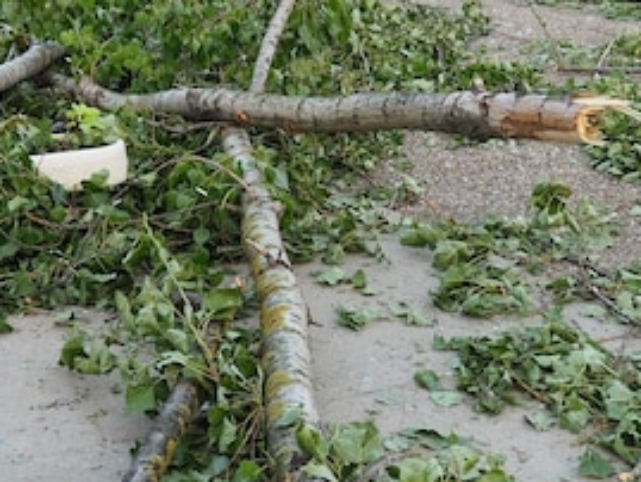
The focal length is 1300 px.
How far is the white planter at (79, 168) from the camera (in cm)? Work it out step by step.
Edge pixels: (38, 175), (128, 159)
True span ≈ 34.6 cm
Span in pixels = √((128 - 38)² + (175 - 159)²) = 91 px
Depth = focal length × true span / span in pixels = 1300 × 34.6 / 91 = 494.3 cm
